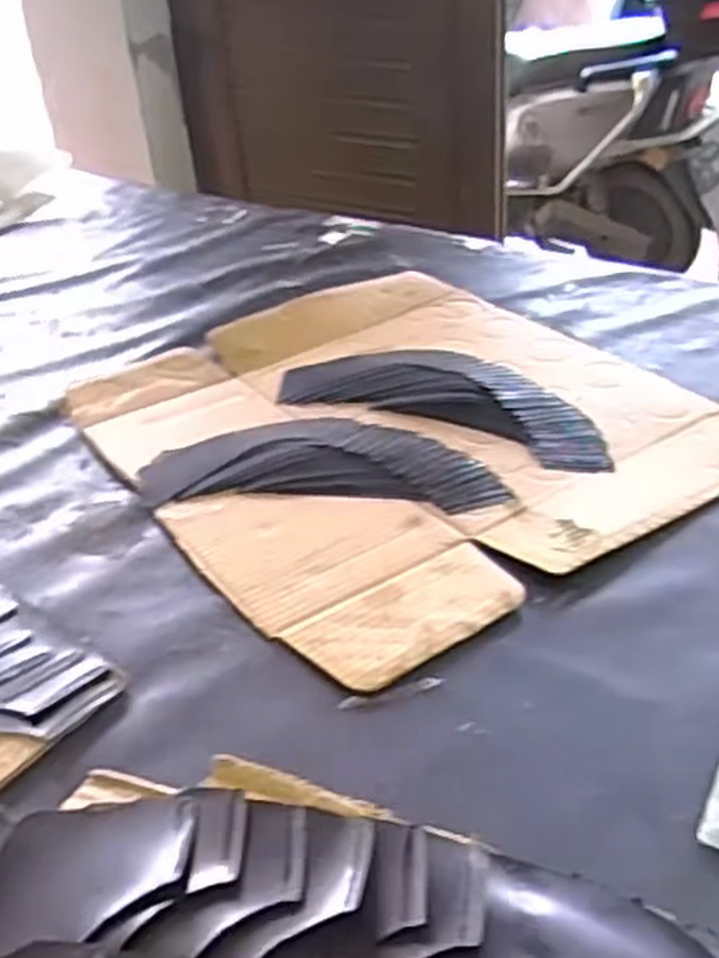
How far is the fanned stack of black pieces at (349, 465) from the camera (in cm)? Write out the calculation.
Endpoints: (136, 484), (514, 493)
Real span ≈ 28.1 cm
Apparent span = √((514 − 136)² + (493 − 484)²) = 378 px
Focal length ≈ 940 px
Depth = focal length × real span ÷ apparent span = 940 × 28.1 ÷ 378 = 69.9 cm
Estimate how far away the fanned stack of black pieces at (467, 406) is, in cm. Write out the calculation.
Endpoints: (282, 374), (611, 457)
Real span ≈ 28.0 cm
Apparent span = √((611 − 282)² + (457 − 374)²) = 339 px
Depth = focal length × real span ÷ apparent span = 940 × 28.0 ÷ 339 = 77.6 cm
